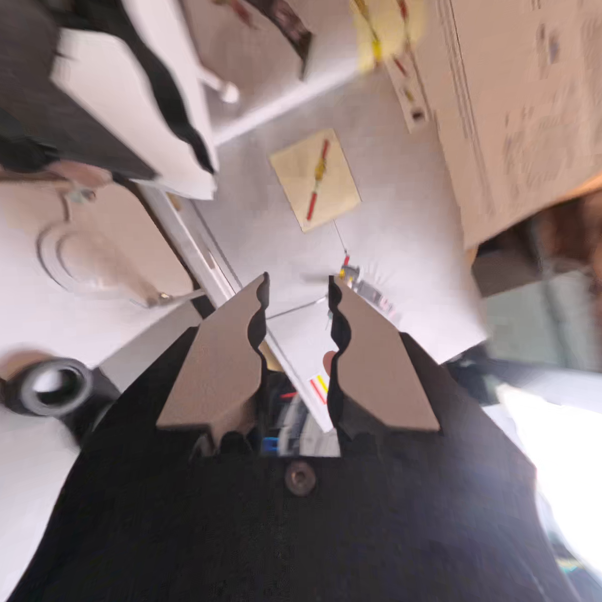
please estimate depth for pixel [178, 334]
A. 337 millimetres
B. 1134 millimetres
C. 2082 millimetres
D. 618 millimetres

A. 337 millimetres

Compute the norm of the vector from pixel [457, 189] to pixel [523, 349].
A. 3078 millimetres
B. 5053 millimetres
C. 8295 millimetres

B. 5053 millimetres

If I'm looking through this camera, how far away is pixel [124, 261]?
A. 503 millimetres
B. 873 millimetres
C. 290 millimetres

C. 290 millimetres

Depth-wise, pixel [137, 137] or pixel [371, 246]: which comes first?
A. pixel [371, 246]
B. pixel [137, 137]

B. pixel [137, 137]

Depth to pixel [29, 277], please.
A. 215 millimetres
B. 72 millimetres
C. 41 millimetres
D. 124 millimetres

A. 215 millimetres

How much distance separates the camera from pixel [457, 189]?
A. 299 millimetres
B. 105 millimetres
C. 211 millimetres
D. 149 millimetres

C. 211 millimetres

